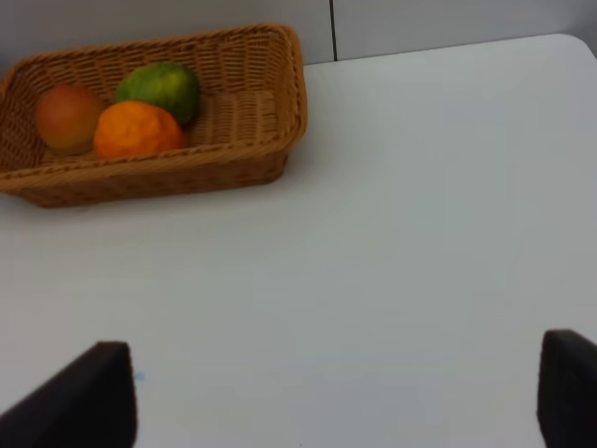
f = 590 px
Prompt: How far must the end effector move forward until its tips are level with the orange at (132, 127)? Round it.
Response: Estimated 16 inches.

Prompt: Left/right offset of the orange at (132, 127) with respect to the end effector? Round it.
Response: 6 inches to the left, roughly.

